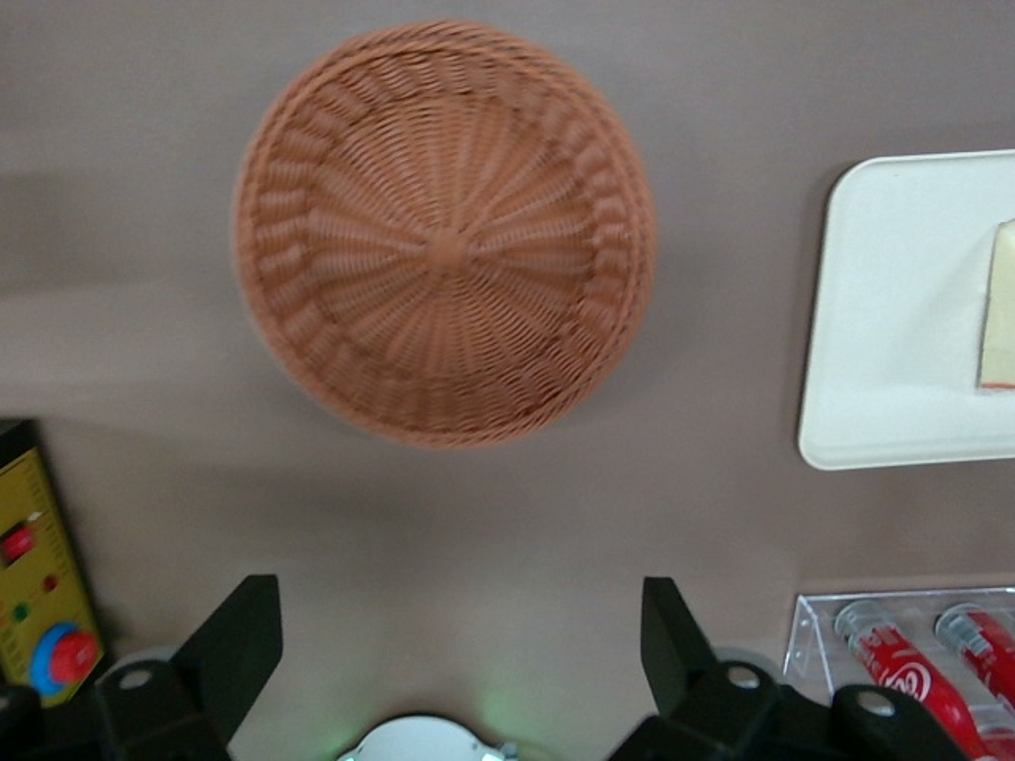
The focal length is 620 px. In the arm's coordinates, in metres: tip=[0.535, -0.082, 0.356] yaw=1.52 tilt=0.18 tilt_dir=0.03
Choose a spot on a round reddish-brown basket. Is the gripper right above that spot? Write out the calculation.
Round reddish-brown basket: pixel (446, 221)
Going straight down, the gripper lands at: (486, 306)
Gap right in the picture ≈ -0.028 m
Gap up in the picture ≈ 0.066 m
Picture right, in the arm's axes = (cos(yaw), sin(yaw)) = (cos(1.52), sin(1.52)) = (0.051, 0.999)
Picture up, in the arm's axes = (-sin(yaw), cos(yaw)) = (-0.999, 0.051)
Move = gap right × picture right + gap up × picture up = -0.028 × (0.051, 0.999) + 0.066 × (-0.999, 0.051) = (-0.067, -0.025) m
Target = tip + move = (0.535, -0.082) + (-0.067, -0.025) = (0.468, -0.107) m
Distance to move = √((-0.067)² + (-0.025)²) = 0.072 m
Lined up (within 0.02 m)? 0.072 ≥ 0.02, so no
